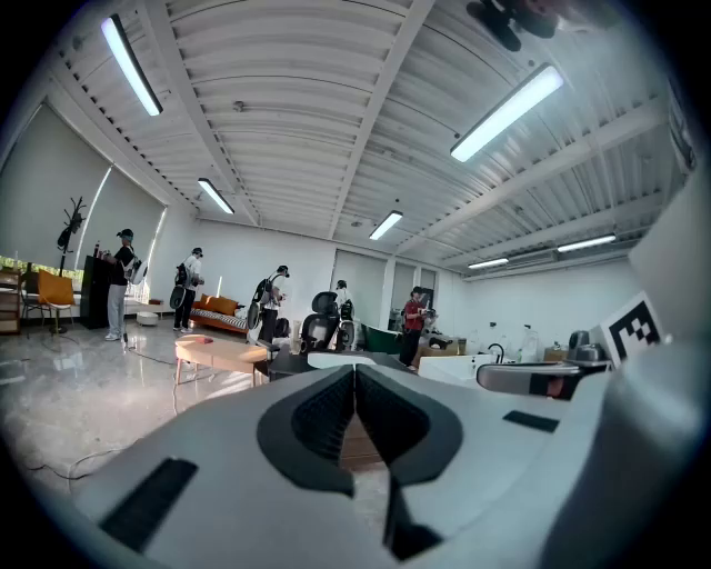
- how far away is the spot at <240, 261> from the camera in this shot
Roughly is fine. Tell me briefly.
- About 3.7 metres from the camera.
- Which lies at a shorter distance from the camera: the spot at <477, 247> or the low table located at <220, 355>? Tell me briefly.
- The low table located at <220, 355>, I think.
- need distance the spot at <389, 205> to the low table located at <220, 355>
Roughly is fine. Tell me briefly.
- That's roughly 3.1 metres.
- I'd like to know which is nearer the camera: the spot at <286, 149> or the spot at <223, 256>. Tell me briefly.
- That's the spot at <286, 149>.
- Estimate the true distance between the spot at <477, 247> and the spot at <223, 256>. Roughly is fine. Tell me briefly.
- 6.5 metres or so.
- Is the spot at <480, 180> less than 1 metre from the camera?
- Nope
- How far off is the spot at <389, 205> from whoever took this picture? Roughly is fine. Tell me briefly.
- Around 2.7 metres.
